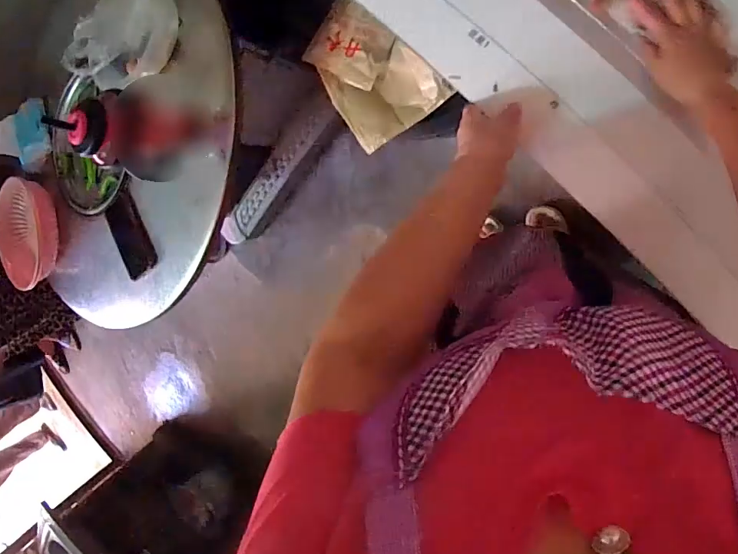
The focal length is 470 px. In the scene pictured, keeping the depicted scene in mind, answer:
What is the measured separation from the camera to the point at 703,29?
1.107 feet

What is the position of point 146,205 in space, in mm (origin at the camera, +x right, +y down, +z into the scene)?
(-404, -111, 771)

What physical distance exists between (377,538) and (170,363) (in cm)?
155.3

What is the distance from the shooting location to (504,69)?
46.3 centimetres

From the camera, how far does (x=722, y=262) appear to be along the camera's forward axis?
408 mm

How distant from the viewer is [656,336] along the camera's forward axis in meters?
0.210

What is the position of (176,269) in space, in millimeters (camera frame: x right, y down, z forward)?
(-349, -5, 799)

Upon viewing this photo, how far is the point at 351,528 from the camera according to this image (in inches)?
8.08

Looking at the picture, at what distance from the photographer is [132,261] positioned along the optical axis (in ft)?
2.646

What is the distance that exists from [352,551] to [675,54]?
496 millimetres

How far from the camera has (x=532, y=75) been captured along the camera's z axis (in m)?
0.454

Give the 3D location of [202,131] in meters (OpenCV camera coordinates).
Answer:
(-0.283, -0.223, 0.714)

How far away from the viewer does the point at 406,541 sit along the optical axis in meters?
0.188

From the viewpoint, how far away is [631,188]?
440 mm
